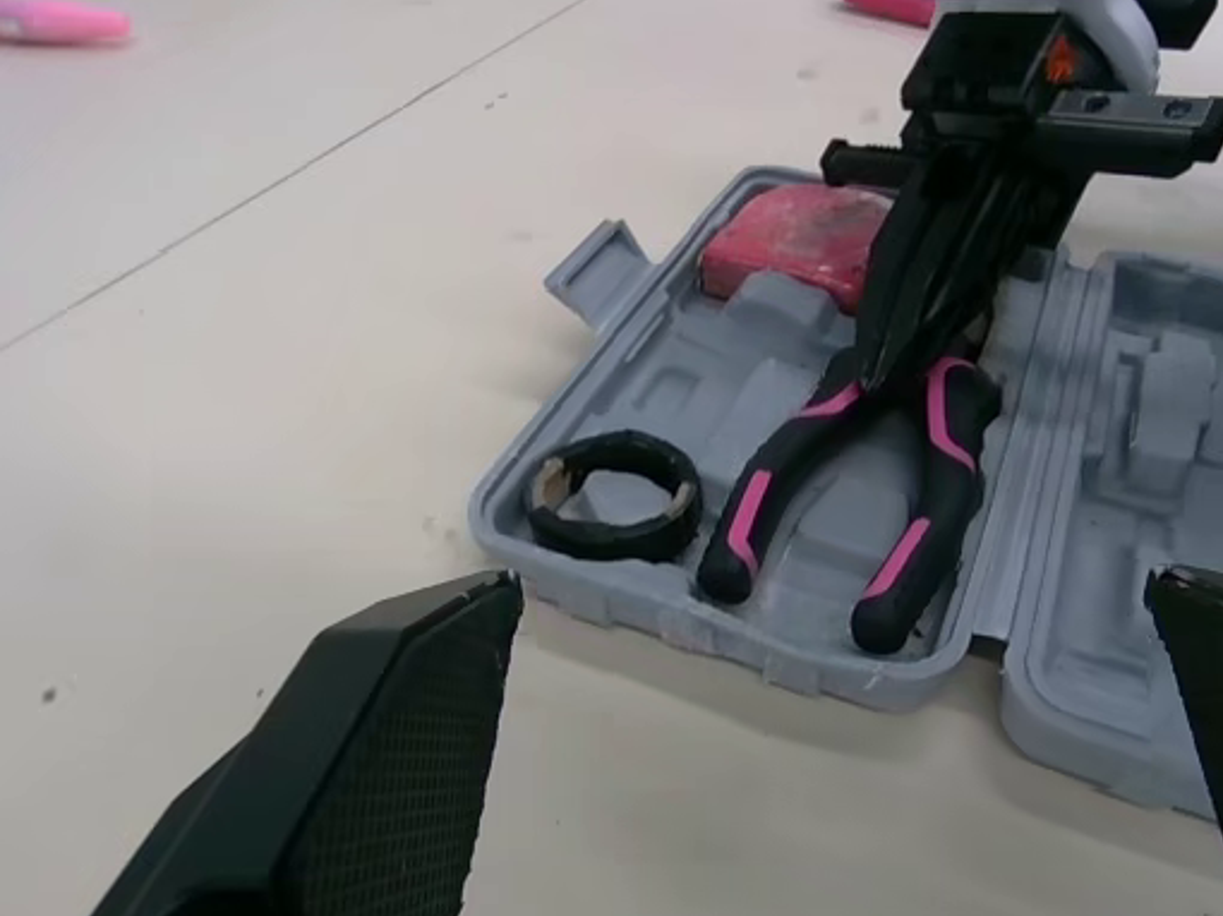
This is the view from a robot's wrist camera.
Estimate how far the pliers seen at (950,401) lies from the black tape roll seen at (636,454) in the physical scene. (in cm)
8.3
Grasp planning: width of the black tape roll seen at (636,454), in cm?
4.3
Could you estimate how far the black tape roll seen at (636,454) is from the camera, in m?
0.243
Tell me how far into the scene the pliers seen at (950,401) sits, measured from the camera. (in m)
0.250
